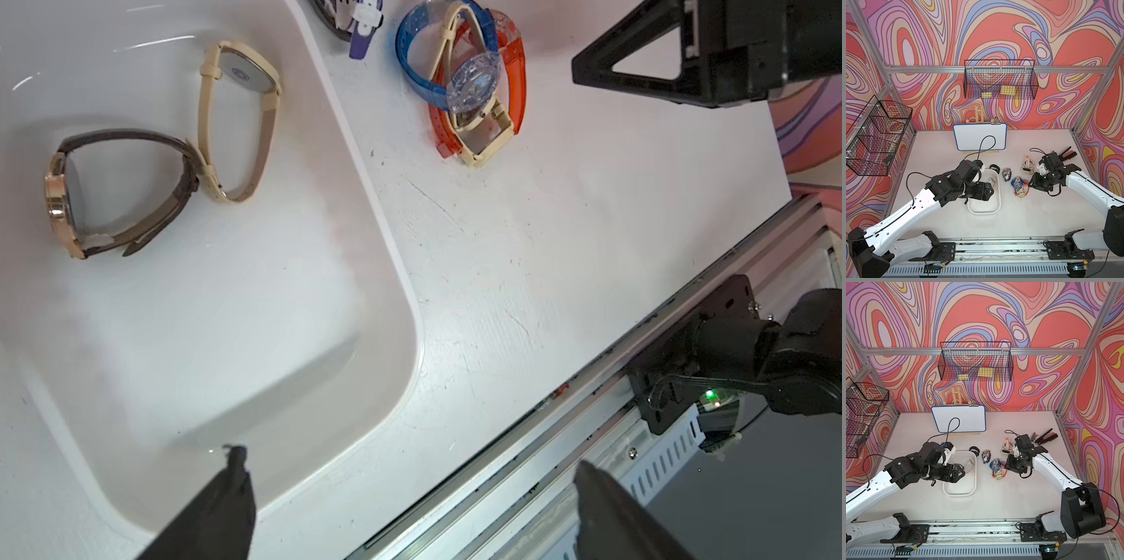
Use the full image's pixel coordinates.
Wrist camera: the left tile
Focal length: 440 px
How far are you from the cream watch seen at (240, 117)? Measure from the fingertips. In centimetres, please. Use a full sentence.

Measured at the fingertips, my distance to the cream watch seen at (240, 117) is 23.6 centimetres.

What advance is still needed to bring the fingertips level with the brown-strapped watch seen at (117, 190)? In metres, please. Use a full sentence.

To be level with the brown-strapped watch seen at (117, 190), the gripper must still advance 0.162 metres.

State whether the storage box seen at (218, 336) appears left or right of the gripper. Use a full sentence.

Horizontally, the storage box seen at (218, 336) is offset from the gripper to the left.

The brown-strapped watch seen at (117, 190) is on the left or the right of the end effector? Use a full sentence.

Relative to the gripper, the brown-strapped watch seen at (117, 190) is on the left.

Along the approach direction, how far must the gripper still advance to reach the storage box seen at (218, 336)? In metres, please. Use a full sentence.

Looking down the gripper's axis, the fingertips are behind the storage box seen at (218, 336) by 0.144 metres.

